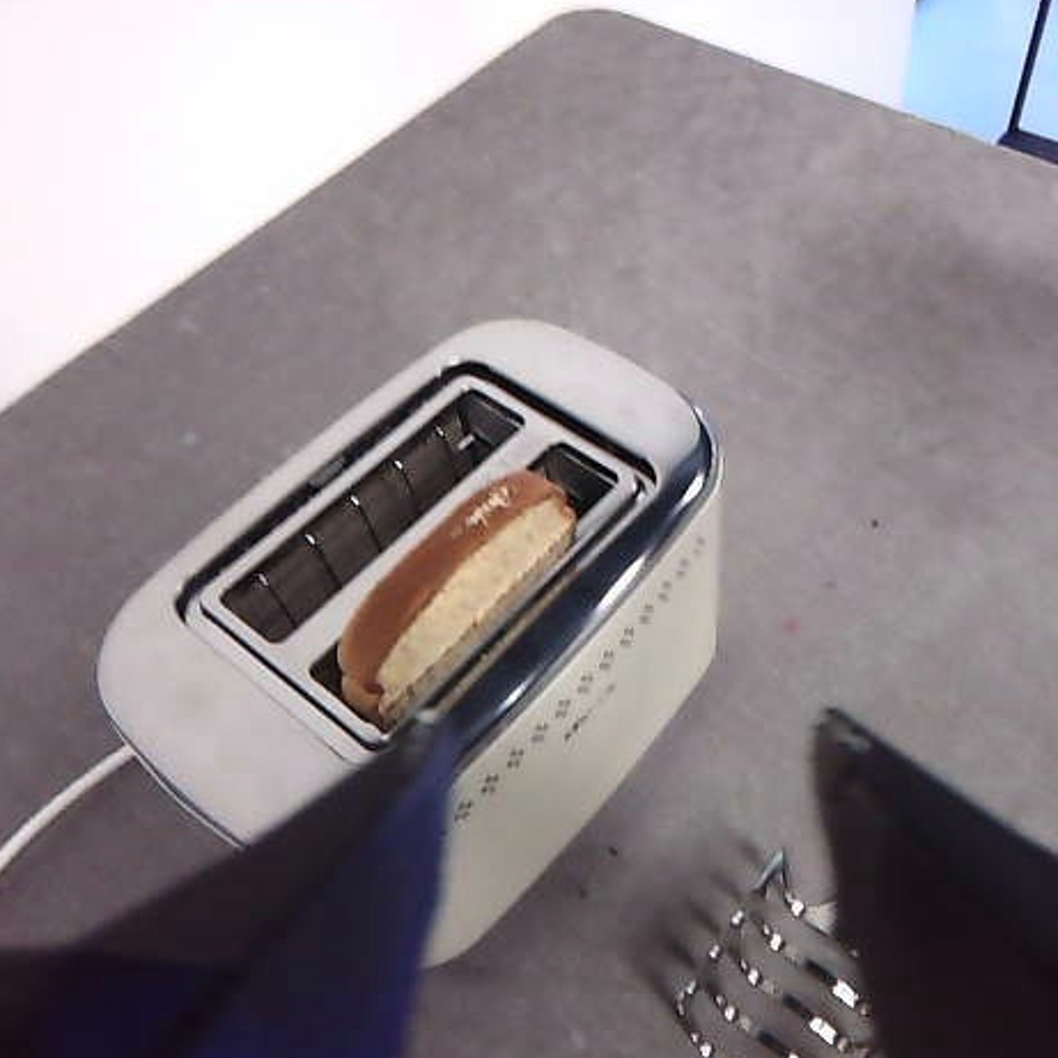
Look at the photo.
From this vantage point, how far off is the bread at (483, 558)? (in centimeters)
36.8 centimeters
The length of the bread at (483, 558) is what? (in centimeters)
10.8 centimeters
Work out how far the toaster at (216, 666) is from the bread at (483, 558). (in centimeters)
11.2 centimeters
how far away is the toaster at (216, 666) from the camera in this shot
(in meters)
0.390 meters
